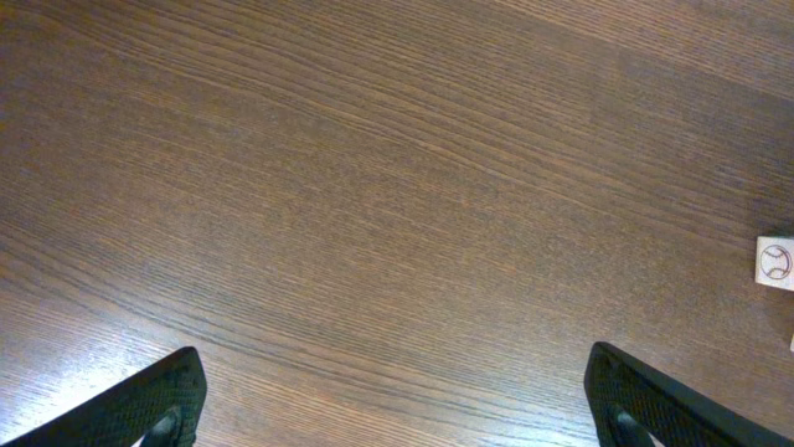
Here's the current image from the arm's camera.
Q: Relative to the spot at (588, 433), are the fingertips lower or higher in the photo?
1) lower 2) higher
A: 2
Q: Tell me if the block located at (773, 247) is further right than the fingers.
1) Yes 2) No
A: 1
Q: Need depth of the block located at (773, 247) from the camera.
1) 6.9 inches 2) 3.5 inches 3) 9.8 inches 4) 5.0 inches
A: 3
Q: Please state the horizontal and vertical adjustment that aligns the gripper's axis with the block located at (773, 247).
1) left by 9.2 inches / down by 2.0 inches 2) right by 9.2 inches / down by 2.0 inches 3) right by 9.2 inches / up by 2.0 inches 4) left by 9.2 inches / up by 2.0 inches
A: 2
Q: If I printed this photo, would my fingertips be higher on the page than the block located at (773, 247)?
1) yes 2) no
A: 2
